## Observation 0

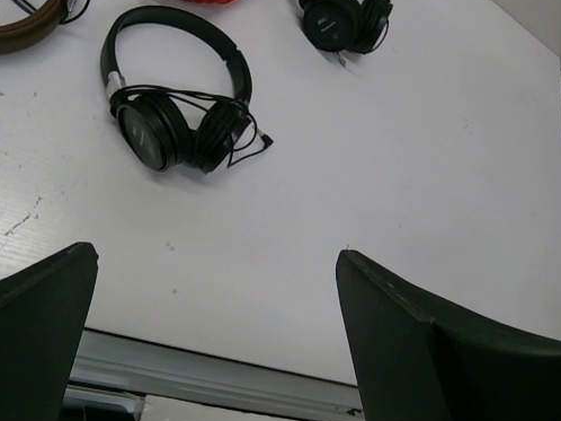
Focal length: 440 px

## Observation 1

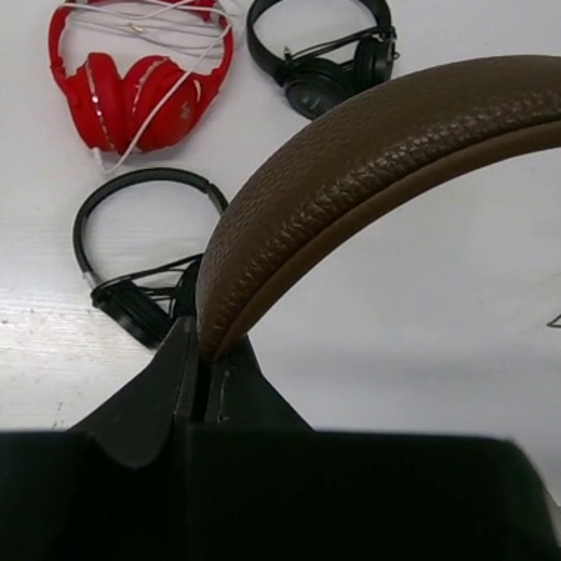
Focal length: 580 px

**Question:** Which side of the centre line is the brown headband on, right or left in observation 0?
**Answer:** left

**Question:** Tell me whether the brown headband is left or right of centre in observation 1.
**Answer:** right

